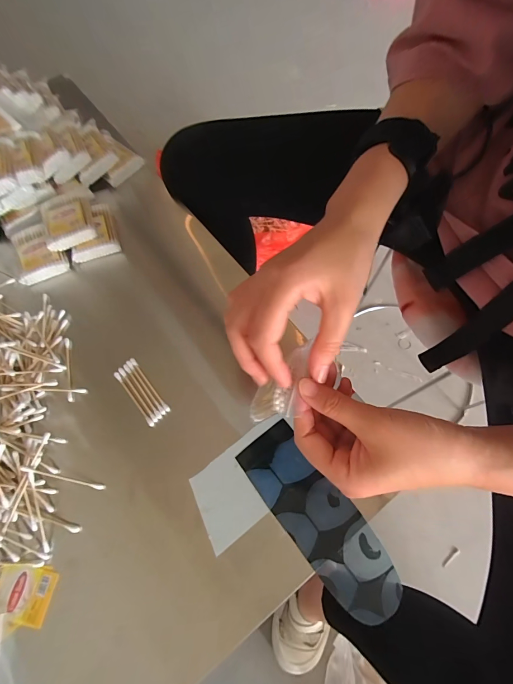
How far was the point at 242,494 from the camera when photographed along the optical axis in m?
0.297

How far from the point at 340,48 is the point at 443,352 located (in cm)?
139.5

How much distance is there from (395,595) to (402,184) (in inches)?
13.04

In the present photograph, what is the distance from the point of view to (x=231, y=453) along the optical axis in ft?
1.013

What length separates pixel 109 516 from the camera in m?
0.308

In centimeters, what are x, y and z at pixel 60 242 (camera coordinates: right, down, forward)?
(-23.2, -11.8, 38.1)

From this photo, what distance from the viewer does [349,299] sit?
22.1 cm

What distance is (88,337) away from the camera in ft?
1.439

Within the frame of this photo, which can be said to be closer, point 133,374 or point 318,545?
point 318,545

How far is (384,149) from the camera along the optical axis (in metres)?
0.236

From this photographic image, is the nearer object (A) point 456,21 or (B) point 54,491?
(A) point 456,21

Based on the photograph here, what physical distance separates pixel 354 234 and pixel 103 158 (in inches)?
15.10

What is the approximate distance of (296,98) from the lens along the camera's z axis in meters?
1.298

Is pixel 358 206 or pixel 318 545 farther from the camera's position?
pixel 318 545

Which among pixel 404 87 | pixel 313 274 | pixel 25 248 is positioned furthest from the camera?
pixel 25 248

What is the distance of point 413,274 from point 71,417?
0.428m

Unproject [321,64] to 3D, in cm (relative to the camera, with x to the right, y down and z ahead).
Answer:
(24.2, -103.2, 119.5)

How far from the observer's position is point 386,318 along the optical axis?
860 mm

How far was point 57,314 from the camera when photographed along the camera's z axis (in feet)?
1.221

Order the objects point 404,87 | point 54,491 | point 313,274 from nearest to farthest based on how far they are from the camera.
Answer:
point 313,274 → point 404,87 → point 54,491

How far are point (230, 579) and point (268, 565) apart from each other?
34 mm

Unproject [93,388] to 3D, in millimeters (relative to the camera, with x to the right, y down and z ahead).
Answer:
(-209, 59, 412)

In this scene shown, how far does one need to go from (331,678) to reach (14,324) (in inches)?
30.89
